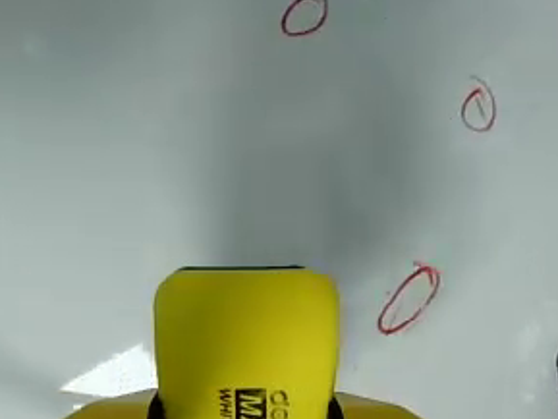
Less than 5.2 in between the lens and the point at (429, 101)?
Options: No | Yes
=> No
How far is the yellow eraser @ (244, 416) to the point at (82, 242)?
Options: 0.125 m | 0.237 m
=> 0.125 m
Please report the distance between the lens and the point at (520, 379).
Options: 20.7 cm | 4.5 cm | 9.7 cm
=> 20.7 cm
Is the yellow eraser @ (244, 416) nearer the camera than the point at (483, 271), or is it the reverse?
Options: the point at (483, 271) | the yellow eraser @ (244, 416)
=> the yellow eraser @ (244, 416)
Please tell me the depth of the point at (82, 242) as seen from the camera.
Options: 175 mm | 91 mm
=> 175 mm
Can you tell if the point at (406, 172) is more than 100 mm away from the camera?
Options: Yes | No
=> Yes
